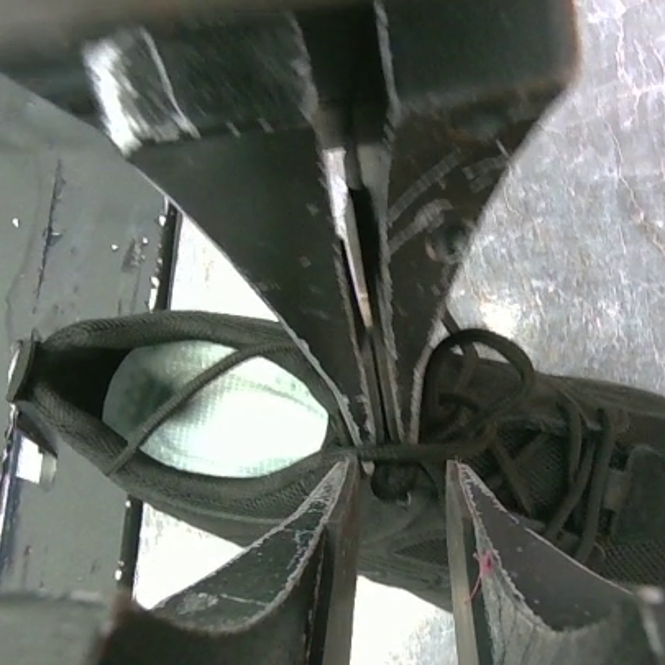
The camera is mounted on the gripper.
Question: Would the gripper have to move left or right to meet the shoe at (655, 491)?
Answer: right

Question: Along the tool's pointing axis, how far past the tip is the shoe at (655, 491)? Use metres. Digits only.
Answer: 0.026

